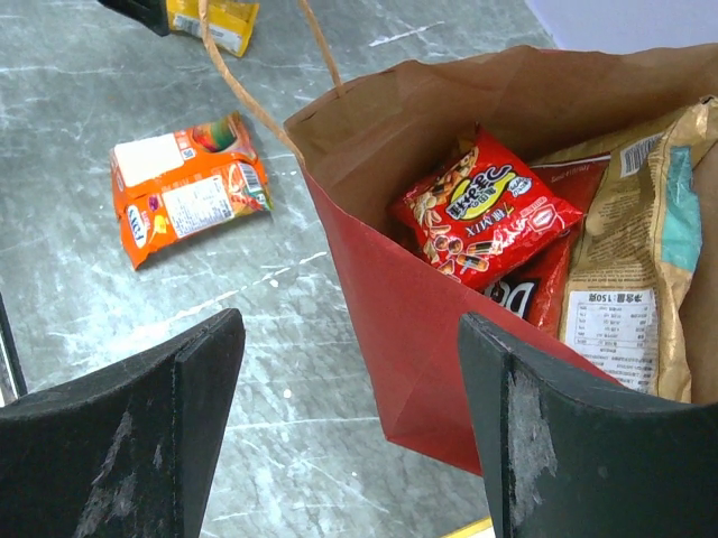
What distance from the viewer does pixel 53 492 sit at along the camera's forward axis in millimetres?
62

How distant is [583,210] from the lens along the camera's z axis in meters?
0.332

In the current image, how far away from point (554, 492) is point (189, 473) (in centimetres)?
8.1

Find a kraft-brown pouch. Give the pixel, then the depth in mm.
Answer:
(628, 258), 280 mm

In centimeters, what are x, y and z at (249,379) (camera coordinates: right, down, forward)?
(-11.6, 11.1, 43.2)

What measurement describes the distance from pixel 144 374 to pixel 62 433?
2.7 cm

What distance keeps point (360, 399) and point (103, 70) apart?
19.22 inches

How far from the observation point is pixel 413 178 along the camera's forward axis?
0.422m

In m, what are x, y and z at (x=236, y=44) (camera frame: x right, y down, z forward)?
(-0.159, -0.268, 0.530)

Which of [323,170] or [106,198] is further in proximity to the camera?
[106,198]

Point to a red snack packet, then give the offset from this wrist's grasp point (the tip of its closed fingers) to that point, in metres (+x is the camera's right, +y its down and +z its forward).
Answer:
[488,213], offset (0.090, -0.055, 0.168)

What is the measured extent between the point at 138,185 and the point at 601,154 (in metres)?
0.434

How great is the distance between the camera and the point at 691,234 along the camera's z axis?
0.254m

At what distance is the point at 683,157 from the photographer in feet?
0.877

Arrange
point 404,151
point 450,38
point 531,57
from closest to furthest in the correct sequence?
point 531,57 < point 404,151 < point 450,38

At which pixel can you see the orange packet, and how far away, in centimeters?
(185, 185), 44.9 centimeters

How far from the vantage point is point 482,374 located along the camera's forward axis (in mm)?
117

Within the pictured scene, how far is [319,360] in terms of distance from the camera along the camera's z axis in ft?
1.445

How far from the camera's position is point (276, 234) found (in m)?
0.476

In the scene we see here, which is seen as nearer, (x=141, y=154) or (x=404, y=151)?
(x=404, y=151)
